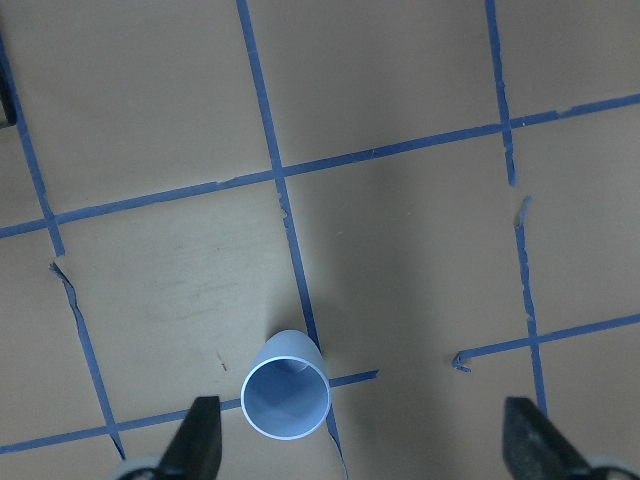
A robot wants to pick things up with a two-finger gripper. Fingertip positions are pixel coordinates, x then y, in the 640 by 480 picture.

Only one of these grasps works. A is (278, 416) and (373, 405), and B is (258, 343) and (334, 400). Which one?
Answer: B

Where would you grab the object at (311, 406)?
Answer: [[238, 380], [335, 387]]

